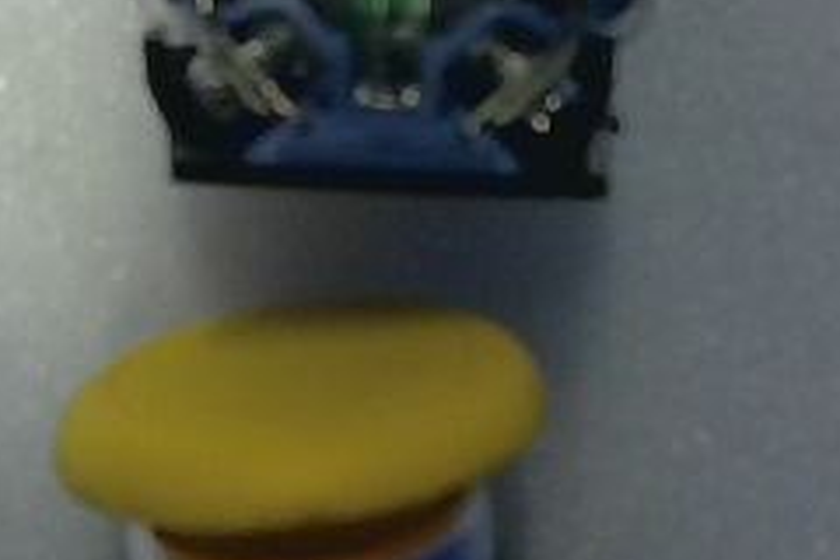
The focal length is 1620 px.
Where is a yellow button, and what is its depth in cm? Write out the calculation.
Pixel: (288, 418)
Opposite edges: (58, 448), (541, 387)
Apparent span = √((541 − 58)² + (448 − 387)²) = 487 px
Real span ≈ 3.9 cm
Distance = focal length × real span / apparent span = 1620 × 3.9 / 487 = 13.0 cm
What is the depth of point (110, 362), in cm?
13.9
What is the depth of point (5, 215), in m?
0.15
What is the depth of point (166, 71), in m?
0.12
